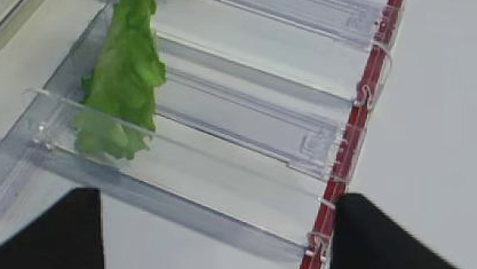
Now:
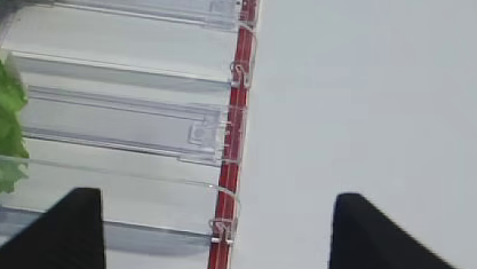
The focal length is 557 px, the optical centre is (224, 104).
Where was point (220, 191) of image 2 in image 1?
[322, 206]
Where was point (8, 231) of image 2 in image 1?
[118, 195]
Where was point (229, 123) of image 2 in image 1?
[344, 140]
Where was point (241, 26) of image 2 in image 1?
[375, 47]
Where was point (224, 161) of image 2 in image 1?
[332, 178]
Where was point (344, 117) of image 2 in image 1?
[468, 162]
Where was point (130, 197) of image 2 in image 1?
[235, 191]
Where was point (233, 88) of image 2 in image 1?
[355, 107]
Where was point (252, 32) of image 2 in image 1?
[385, 54]
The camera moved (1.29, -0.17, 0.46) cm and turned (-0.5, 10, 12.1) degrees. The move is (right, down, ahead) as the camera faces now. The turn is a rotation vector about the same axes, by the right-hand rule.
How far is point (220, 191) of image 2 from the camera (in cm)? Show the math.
Same point in image 1: (322, 206)
Lens distortion: small
Corrected for the turn = (322, 206) rotated by (0.5, -10, -12.1) degrees = (243, 187)
Parallax in x = 243 - 220 = 23 px
Pixels from centre = 243 - 224 = 19 px
Depth = (focal length · move right - pixels from centre · move ahead) / parallax = (557 · 1.29 - 19 · 0.46) / 23 = (718.53 - 8.74) / 23 = 709.79 / 23 = 30.9 cm
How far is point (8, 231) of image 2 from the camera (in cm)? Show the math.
Same point in image 1: (118, 195)
Lens distortion: small
Corrected for the turn = (118, 195) rotated by (0.5, -10, -12.1) degrees = (36, 226)
Parallax in x = 36 - 8 = 28 px
Pixels from centre = 36 - 224 = -188 px
Depth = (focal length · move right - pixels from centre · move ahead) / parallax = (557 · 1.29 - (-188) · 0.46) / 28 = (718.53 - (-86.48)) / 28 = 805.01 / 28 = 28.8 cm
